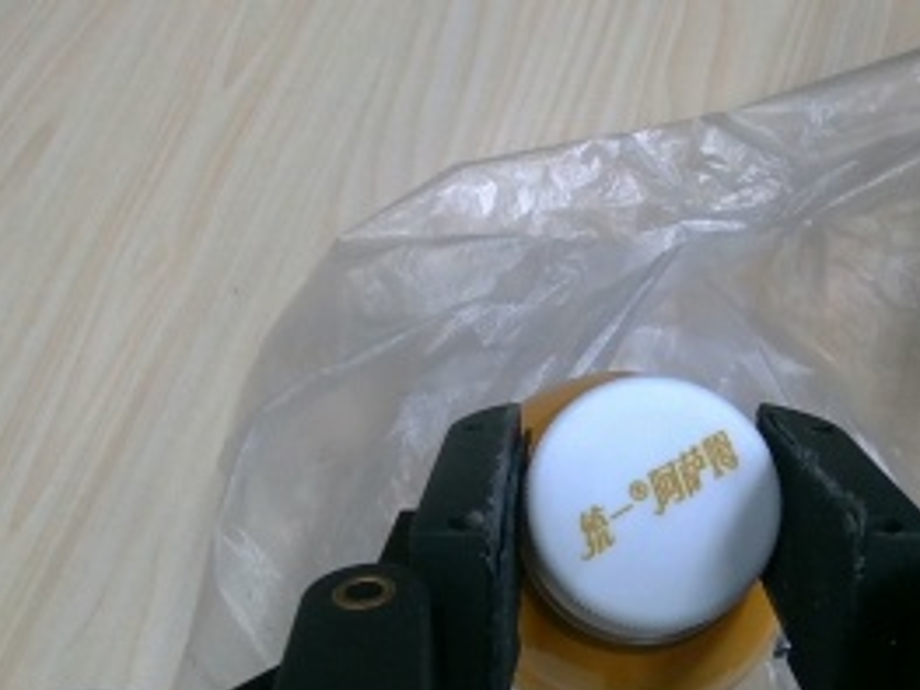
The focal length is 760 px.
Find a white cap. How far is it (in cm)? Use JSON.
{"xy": [652, 481], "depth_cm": 9.0}
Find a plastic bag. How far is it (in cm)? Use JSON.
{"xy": [739, 253], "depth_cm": 27.4}
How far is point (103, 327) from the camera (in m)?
0.266
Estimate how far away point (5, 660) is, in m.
0.235
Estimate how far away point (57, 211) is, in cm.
27.8
